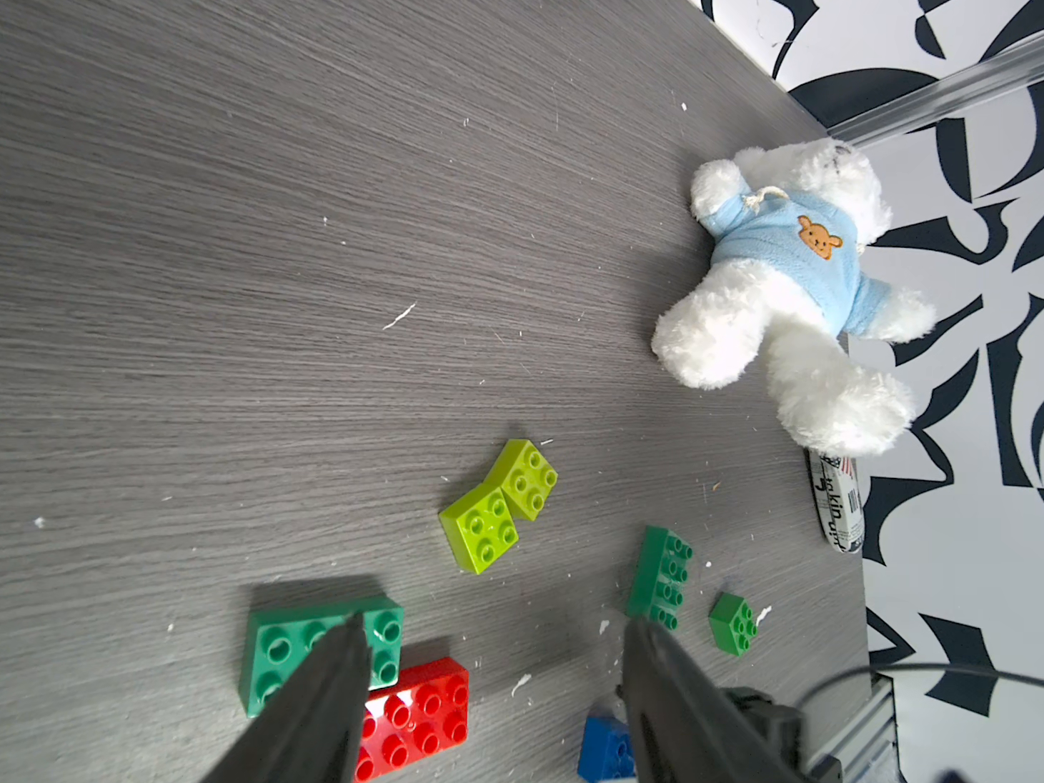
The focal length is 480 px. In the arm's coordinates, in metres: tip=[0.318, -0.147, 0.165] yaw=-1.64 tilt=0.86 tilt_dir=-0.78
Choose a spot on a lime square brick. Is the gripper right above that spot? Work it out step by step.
Lime square brick: at (476, 521)
Spot straight below the gripper: (487, 653)
Error right in the image ≈ 0.090 m (measured parallel to the ground, though from here the point appears left of the landing spot)
Error up in the image ≈ 0.004 m
Image right, in the arm's axes = (cos(yaw), sin(yaw)) = (cos(-1.64), sin(-1.64)) = (-0.069, -0.998)
Image up, in the arm's axes = (-sin(yaw), cos(yaw)) = (0.998, -0.069)
Move = error right × image right + error up × image up = 0.090 × (-0.069, -0.998) + 0.004 × (0.998, -0.069) = (-0.002, -0.090) m
Goal = tip + move = (0.318, -0.147) + (-0.002, -0.090) = (0.316, -0.237) m
Length of the move = √((-0.002)² + (-0.090)²) = 0.090 m
Lined up (within 0.02 m)? 0.090 ≥ 0.02, so no
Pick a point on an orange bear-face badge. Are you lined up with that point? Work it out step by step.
Orange bear-face badge: at (814, 235)
Spot straight below the gripper: (487, 653)
Error right in the image ≈ 0.376 m
Error up in the image ≈ 0.201 m
Image right, in the arm's axes = (cos(yaw), sin(yaw)) = (cos(-1.64), sin(-1.64)) = (-0.069, -0.998)
Image up, in the arm's axes = (-sin(yaw), cos(yaw)) = (0.998, -0.069)
Move = error right × image right + error up × image up = 0.376 × (-0.069, -0.998) + 0.201 × (0.998, -0.069) = (0.175, -0.389) m
Goal = tip + move = (0.318, -0.147) + (0.175, -0.389) = (0.493, -0.536) m
Length of the move = √(0.175² + (-0.389)²) = 0.427 m
Lined up (within 0.02 m)? 0.427 ≥ 0.02, so no
